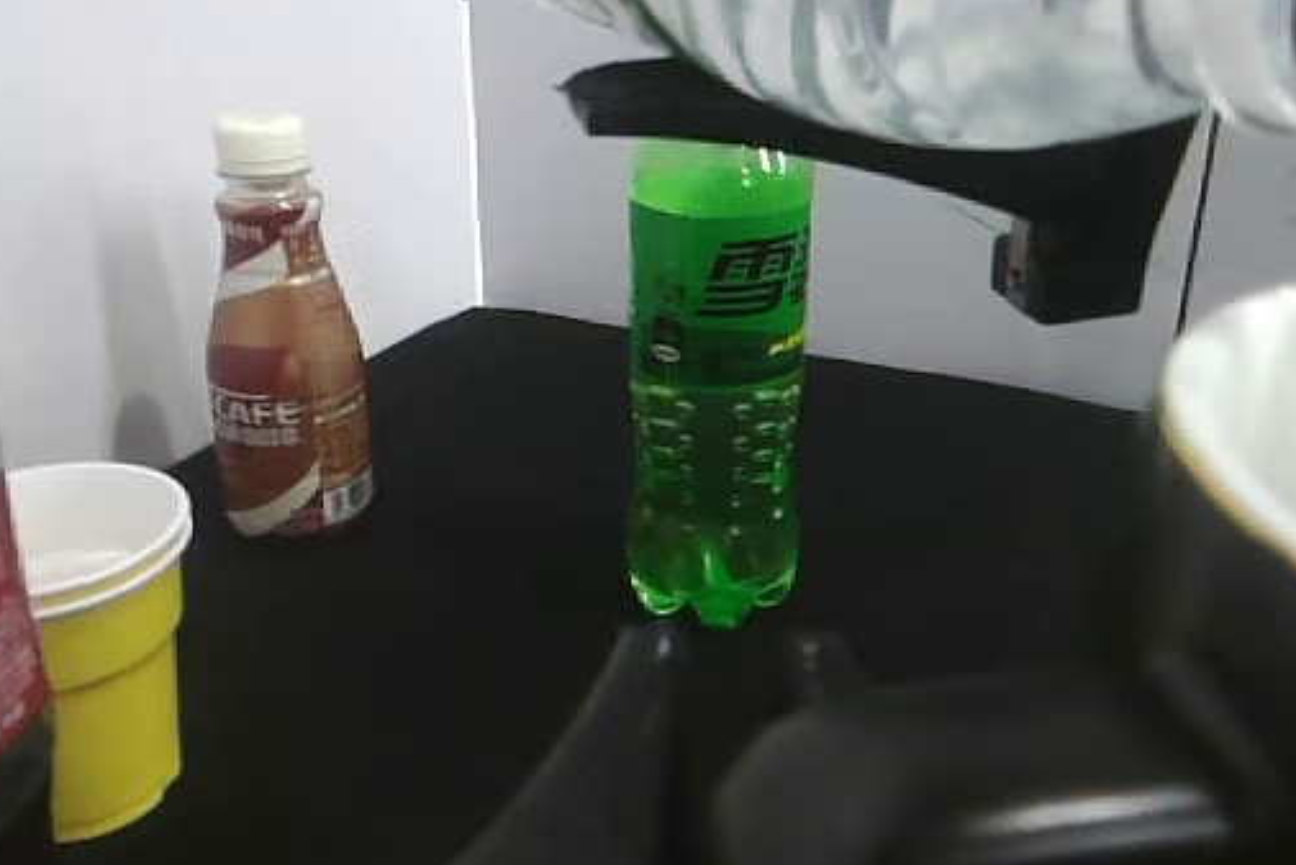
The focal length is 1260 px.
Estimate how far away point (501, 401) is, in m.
0.64
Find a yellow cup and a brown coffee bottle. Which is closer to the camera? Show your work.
Yellow cup: at (106, 632), depth ≈ 32.5 cm
Brown coffee bottle: at (286, 350), depth ≈ 48.1 cm
Depths: 32.5 < 48.1
Closer to the camera: yellow cup
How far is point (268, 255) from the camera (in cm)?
47.4
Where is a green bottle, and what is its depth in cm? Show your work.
Pixel: (719, 378)
Edge pixels: (632, 382), (798, 389)
Apparent span = √((798 − 632)² + (389 − 382)²) = 166 px
True span ≈ 5.8 cm
Distance from the camera = focal length × true span ÷ apparent span = 1260 × 5.8 ÷ 166 = 44.0 cm
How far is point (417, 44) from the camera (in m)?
0.69
